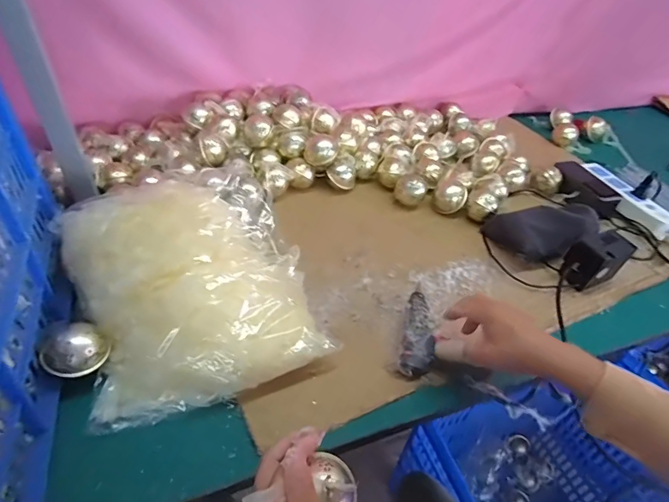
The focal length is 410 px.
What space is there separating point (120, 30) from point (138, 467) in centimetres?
66.1

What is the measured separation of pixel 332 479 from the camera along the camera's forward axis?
0.339m

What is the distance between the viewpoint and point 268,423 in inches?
17.00

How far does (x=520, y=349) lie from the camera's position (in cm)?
42.4

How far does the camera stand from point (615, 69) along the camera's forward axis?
142.1 cm

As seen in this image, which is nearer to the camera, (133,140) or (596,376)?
(596,376)

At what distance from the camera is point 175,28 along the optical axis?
2.322 ft

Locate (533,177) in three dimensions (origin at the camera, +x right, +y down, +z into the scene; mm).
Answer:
(407, -150, 848)

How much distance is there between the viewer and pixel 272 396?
0.450 metres

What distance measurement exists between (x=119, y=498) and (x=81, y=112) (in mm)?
687

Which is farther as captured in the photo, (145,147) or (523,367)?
(145,147)

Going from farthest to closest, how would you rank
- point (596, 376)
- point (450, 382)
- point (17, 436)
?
point (450, 382), point (596, 376), point (17, 436)

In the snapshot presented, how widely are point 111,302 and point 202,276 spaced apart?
106 mm

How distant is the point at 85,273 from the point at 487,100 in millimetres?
1042

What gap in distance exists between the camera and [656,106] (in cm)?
140.6

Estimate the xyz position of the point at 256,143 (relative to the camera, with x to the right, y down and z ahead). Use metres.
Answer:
(-0.143, -0.196, 0.754)

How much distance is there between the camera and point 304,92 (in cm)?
86.9

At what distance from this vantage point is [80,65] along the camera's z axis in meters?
0.714

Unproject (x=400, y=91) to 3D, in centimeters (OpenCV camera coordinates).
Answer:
(16.6, -40.0, 104.1)

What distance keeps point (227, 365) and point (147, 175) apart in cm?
40.2

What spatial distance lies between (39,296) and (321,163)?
0.457 m

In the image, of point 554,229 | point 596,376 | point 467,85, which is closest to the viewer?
point 596,376

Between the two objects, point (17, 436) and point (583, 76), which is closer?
point (17, 436)
